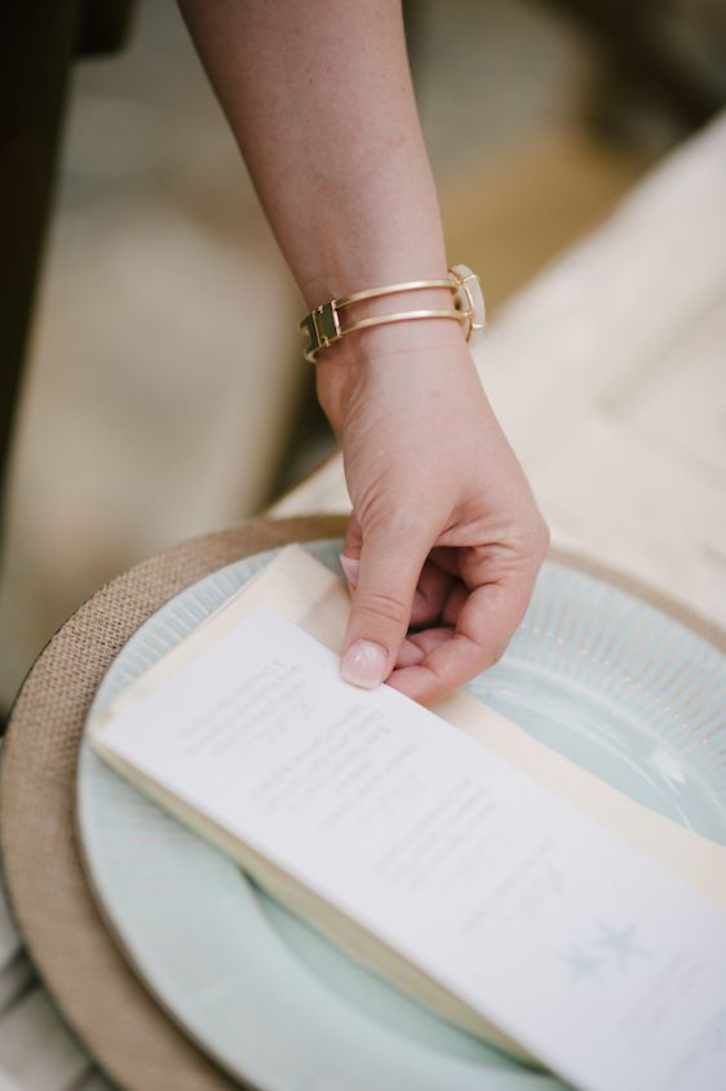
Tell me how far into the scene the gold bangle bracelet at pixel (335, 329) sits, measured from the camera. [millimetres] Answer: 553
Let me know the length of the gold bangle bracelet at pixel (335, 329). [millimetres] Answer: 66
